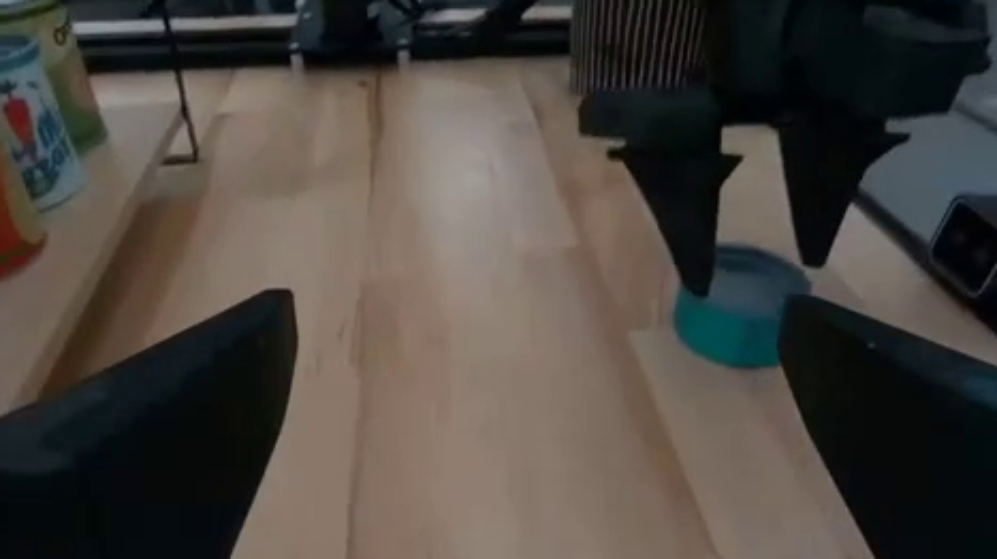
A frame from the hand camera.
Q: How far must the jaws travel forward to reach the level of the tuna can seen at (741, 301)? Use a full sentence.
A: In the pointing direction, the distance still to close between the jaws and the tuna can seen at (741, 301) is 8in.
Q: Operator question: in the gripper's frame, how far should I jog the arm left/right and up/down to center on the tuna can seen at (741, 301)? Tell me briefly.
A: Shift 4in to the right and 4in down.
